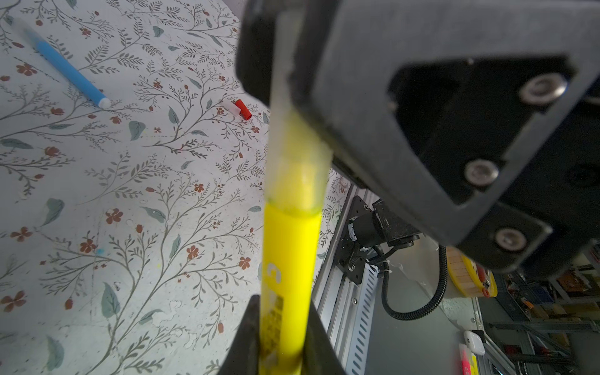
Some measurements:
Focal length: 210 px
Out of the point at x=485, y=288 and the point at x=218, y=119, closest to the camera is the point at x=218, y=119.
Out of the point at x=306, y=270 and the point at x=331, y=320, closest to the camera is the point at x=306, y=270.
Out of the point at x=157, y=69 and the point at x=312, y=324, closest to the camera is the point at x=312, y=324.
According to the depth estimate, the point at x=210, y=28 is 49.8 cm from the camera.
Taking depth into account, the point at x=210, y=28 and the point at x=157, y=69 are 21.3 cm apart.
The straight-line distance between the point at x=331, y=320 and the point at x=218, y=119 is 38.4 cm.
